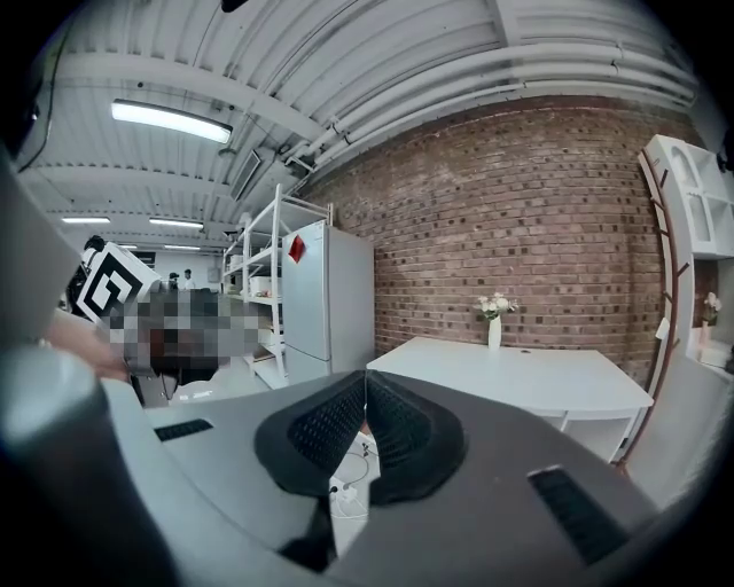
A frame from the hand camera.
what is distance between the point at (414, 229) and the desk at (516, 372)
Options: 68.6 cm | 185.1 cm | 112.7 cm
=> 112.7 cm
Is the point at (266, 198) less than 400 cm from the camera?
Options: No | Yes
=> Yes
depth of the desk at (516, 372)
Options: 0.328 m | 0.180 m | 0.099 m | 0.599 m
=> 0.599 m
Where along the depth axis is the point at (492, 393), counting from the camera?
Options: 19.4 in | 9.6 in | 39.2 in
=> 19.4 in
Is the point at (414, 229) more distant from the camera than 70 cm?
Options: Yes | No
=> Yes
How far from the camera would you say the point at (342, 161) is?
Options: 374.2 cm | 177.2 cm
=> 177.2 cm
